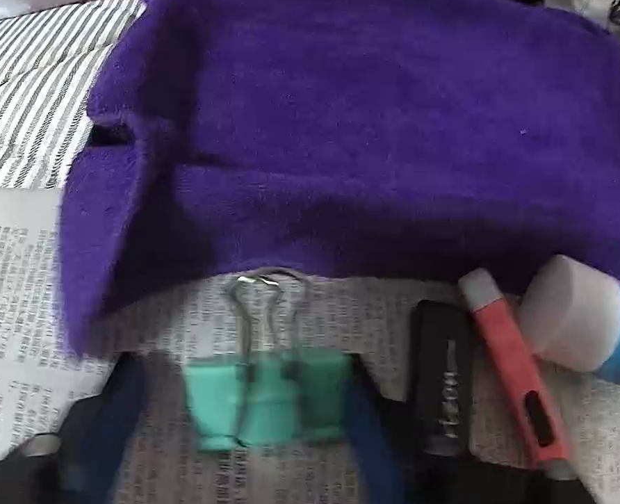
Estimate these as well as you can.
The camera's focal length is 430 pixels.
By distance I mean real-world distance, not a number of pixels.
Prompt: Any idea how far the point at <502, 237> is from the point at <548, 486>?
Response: 8.3 centimetres

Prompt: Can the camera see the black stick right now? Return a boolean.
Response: true

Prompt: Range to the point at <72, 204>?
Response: 10.4 centimetres

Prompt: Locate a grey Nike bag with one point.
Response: can't see any grey Nike bag

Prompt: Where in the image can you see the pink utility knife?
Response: <518, 368>

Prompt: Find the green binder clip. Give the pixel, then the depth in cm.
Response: <267, 407>, 10.7 centimetres

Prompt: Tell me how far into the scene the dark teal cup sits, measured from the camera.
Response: not in the image

